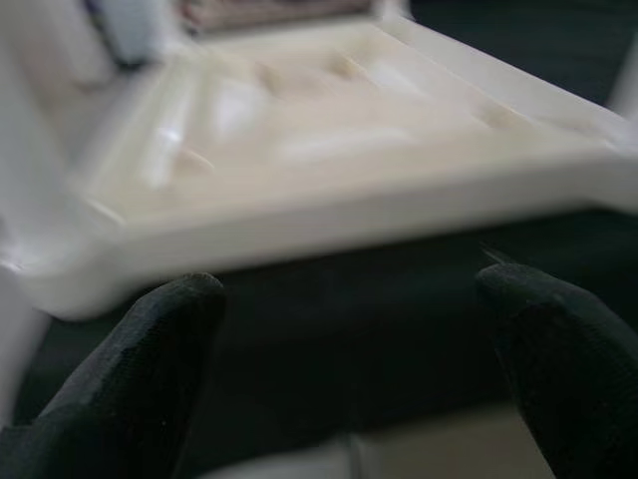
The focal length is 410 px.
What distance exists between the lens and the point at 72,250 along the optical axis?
169 mm

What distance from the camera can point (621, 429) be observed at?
0.06m

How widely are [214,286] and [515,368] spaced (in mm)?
66

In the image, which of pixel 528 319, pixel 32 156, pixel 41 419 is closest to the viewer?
pixel 41 419

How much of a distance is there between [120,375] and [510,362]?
7.3 cm

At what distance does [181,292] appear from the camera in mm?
82

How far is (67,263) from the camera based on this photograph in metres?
0.17

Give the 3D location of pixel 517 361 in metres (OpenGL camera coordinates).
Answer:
(0.038, -0.025, -0.081)

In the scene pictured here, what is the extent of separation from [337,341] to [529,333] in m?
0.11

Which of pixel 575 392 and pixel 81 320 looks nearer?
pixel 575 392

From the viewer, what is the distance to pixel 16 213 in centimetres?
15.4

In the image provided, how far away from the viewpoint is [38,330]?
184mm

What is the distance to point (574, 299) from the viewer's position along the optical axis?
0.236ft

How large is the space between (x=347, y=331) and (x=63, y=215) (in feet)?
0.42

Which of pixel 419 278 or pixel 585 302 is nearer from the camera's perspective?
pixel 585 302

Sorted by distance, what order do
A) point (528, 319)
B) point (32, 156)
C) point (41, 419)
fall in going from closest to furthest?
point (41, 419) < point (528, 319) < point (32, 156)

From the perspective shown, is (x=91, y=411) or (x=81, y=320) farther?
(x=81, y=320)

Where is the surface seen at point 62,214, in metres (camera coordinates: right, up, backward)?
(-0.107, 0.010, -0.162)

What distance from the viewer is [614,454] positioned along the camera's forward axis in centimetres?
6.2

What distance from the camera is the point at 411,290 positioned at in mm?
189

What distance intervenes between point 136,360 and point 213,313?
0.083ft

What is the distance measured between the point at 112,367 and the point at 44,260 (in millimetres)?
132

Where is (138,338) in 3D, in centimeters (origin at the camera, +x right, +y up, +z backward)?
(-3.2, -1.7, -6.8)
